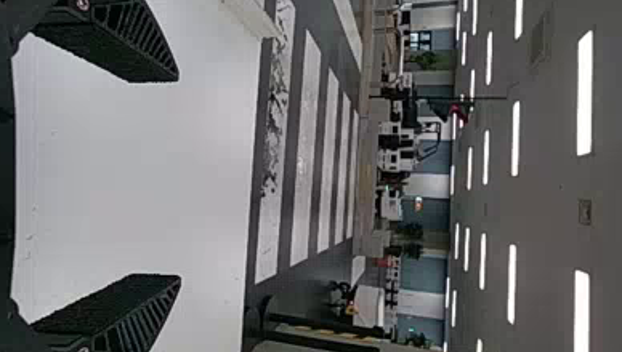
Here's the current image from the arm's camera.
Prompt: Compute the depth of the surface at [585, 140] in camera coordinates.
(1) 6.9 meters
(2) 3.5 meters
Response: 2

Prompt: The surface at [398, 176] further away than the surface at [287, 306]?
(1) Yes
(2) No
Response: 1

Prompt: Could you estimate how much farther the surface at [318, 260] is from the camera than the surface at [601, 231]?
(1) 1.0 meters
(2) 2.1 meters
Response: 1

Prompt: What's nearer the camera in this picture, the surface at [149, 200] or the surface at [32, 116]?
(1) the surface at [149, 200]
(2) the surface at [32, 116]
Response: 2

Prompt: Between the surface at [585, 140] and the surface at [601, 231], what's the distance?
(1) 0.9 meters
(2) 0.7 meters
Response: 1

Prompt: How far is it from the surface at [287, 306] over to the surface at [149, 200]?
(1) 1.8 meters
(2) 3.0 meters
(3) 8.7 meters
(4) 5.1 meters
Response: 2

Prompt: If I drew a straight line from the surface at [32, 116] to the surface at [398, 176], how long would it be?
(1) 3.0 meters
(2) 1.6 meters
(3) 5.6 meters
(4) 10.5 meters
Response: 4

